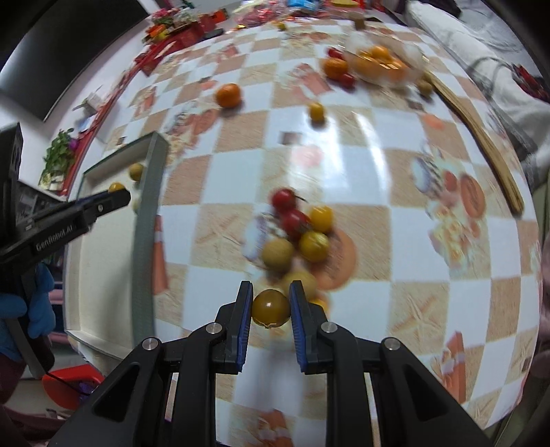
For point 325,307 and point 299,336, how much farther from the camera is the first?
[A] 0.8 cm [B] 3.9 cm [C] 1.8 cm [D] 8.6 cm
D
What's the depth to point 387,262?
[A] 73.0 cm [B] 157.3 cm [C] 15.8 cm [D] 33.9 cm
C
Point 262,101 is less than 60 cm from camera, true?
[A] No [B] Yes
B
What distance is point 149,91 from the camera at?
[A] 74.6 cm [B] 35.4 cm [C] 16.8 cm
B
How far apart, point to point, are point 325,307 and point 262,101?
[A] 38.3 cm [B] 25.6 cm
B
